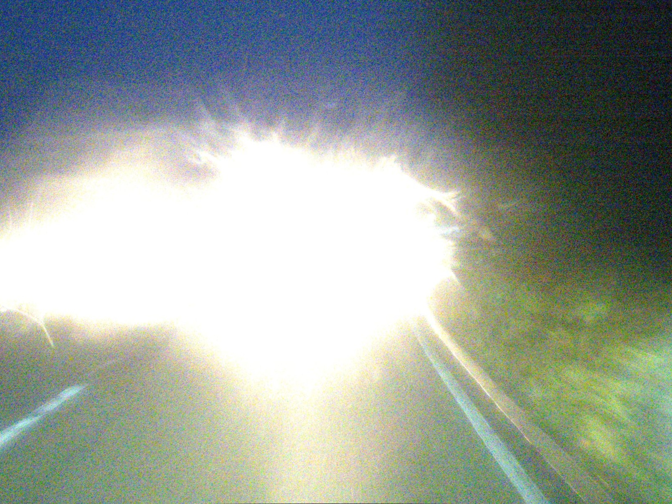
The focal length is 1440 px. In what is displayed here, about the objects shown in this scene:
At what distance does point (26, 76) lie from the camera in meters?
25.0

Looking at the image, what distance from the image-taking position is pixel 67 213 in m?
25.4

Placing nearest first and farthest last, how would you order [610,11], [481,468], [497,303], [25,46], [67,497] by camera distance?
[67,497], [481,468], [610,11], [497,303], [25,46]

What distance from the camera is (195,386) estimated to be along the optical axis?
13.6 m

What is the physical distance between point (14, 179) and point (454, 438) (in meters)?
16.3

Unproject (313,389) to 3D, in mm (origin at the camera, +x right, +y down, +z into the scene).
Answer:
(-209, 1245, 13112)

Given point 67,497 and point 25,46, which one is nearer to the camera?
point 67,497

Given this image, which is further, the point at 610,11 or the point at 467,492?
the point at 610,11

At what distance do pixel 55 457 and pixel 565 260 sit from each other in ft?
44.2

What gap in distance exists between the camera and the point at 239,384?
1368 centimetres

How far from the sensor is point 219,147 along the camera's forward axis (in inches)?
2082

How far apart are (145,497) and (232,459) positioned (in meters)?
1.45

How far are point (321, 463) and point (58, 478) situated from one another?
164 centimetres

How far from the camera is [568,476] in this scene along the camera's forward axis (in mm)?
8636

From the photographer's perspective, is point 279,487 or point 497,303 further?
point 497,303

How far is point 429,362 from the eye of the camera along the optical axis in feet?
53.0

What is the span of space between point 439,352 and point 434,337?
2050 mm

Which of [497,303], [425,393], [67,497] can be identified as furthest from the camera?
[497,303]

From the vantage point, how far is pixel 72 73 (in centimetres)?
2517

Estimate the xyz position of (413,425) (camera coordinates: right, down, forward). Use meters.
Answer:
(0.59, 1.33, 11.10)

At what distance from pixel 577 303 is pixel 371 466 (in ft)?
27.5

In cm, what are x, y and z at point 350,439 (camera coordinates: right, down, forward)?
(10, 132, 1020)

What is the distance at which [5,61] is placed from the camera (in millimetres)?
24984
